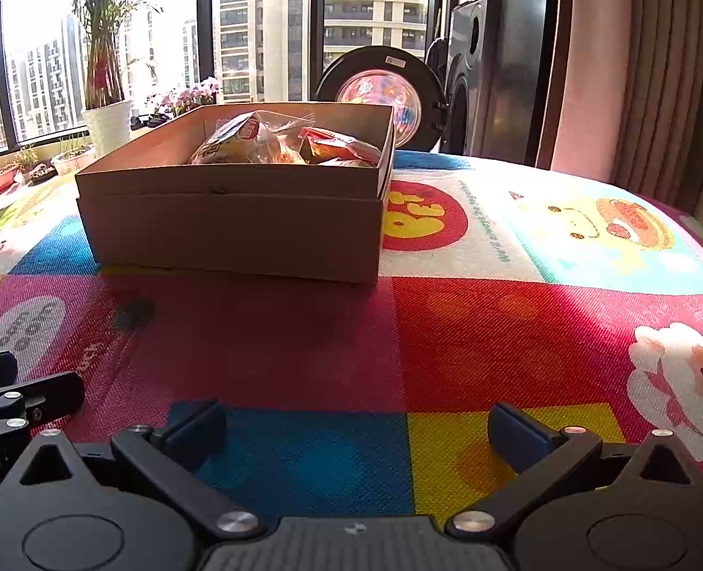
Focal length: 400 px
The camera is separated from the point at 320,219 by 207 millimeters.
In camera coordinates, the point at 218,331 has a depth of 196 millimeters.
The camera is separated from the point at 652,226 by 315 millimeters.
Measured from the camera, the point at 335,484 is 132 millimeters away.
